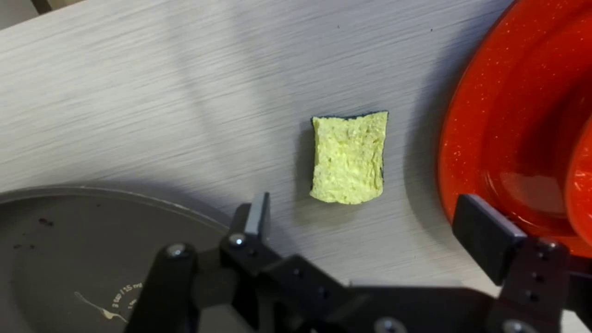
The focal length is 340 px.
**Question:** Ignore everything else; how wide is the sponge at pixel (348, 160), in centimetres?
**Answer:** The sponge at pixel (348, 160) measures 4.8 cm across.

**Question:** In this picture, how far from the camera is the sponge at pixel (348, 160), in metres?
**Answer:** In this image, the depth of the sponge at pixel (348, 160) is roughly 0.241 m.

